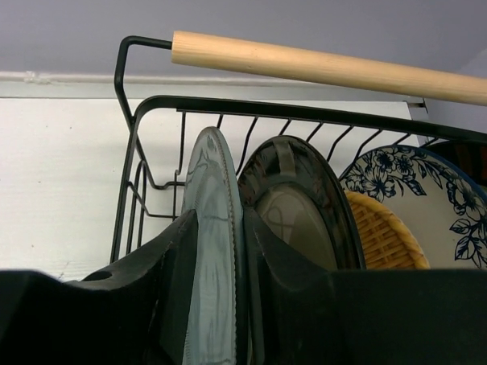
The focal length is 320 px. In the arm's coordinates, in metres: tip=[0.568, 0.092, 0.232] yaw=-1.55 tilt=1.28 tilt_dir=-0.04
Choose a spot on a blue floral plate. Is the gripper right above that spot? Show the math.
Blue floral plate: at (423, 196)
Where the gripper would land: (219, 215)
Offset right in the image ≈ 0.165 m
Offset up in the image ≈ 0.037 m
Image right, in the arm's axes = (cos(yaw), sin(yaw)) = (cos(-1.55), sin(-1.55)) = (0.021, -1.000)
Image up, in the arm's axes = (-sin(yaw), cos(yaw)) = (1.000, 0.021)
Move = offset right · image right + offset up · image up = 0.165 · (0.021, -1.000) + 0.037 · (1.000, 0.021) = (0.040, -0.164) m
New position = tip + move = (0.568, 0.092) + (0.040, -0.164) = (0.608, -0.072) m
Length of the move = √(0.040² + (-0.164)²) = 0.169 m
Lined up (within 0.02 m)? 0.169 ≥ 0.02, so no
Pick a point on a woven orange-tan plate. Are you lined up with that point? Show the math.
Woven orange-tan plate: at (378, 236)
Where the gripper would land: (219, 215)
Offset right in the image ≈ 0.138 m
Offset up in the image ≈ 0.010 m, ignoring height (the point only appears below the landing spot because of the viewpoint)
Image right, in the arm's axes = (cos(yaw), sin(yaw)) = (cos(-1.55), sin(-1.55)) = (0.021, -1.000)
Image up, in the arm's axes = (-sin(yaw), cos(yaw)) = (1.000, 0.021)
Move = offset right · image right + offset up · image up = 0.138 · (0.021, -1.000) + 0.010 · (1.000, 0.021) = (0.013, -0.138) m
New position = tip + move = (0.568, 0.092) + (0.013, -0.138) = (0.581, -0.046) m
Length of the move = √(0.013² + (-0.138)²) = 0.139 m
Lined up (within 0.02 m)? 0.139 ≥ 0.02, so no
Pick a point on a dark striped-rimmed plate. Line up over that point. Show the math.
Dark striped-rimmed plate: at (294, 212)
Where the gripper would land: (219, 215)
Offset right in the image ≈ 0.063 m
Offset up in the image ≈ 0.023 m
Image right, in the arm's axes = (cos(yaw), sin(yaw)) = (cos(-1.55), sin(-1.55)) = (0.021, -1.000)
Image up, in the arm's axes = (-sin(yaw), cos(yaw)) = (1.000, 0.021)
Move = offset right · image right + offset up · image up = 0.063 · (0.021, -1.000) + 0.023 · (1.000, 0.021) = (0.024, -0.063) m
New position = tip + move = (0.568, 0.092) + (0.024, -0.063) = (0.592, 0.029) m
Length of the move = √(0.024² + (-0.063)²) = 0.067 m
Lined up to begin with (within 0.02 m)? 0.067 ≥ 0.02, so no
